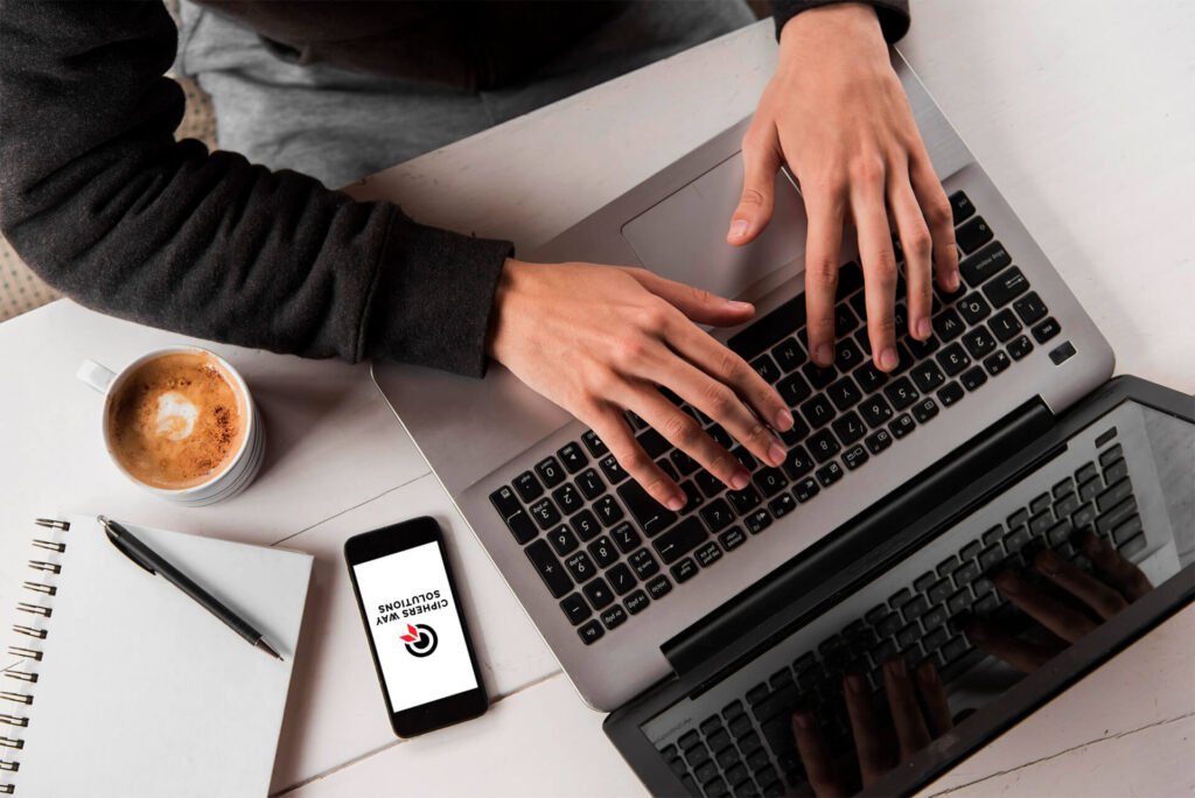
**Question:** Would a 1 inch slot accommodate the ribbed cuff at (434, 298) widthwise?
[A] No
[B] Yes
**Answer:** [A]

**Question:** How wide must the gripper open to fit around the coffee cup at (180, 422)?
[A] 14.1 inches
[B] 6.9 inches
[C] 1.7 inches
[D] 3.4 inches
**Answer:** [D]

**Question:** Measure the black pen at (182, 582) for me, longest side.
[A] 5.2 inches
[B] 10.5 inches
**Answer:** [A]

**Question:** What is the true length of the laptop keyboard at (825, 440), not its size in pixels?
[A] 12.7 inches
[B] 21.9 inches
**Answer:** [A]

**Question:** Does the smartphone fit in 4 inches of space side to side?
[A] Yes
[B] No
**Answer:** [A]

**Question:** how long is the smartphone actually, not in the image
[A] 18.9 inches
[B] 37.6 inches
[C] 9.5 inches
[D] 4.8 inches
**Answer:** [D]

